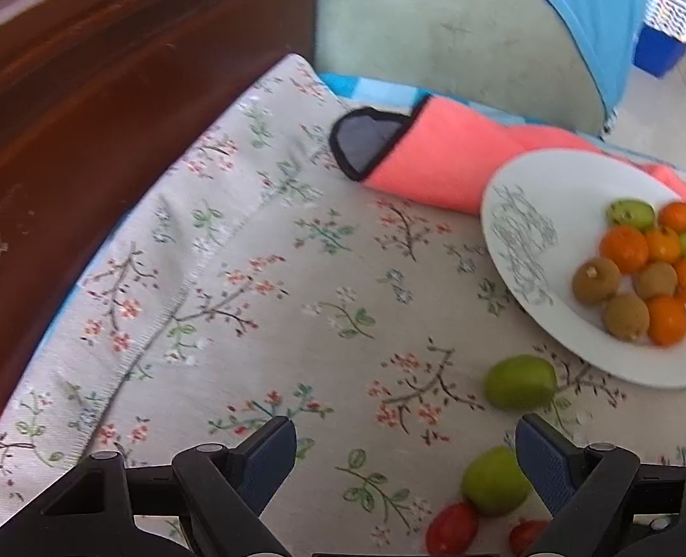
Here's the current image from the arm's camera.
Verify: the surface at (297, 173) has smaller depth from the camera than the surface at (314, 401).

No.

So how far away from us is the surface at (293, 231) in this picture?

Around 31 centimetres.

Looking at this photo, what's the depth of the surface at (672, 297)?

Around 24 centimetres.

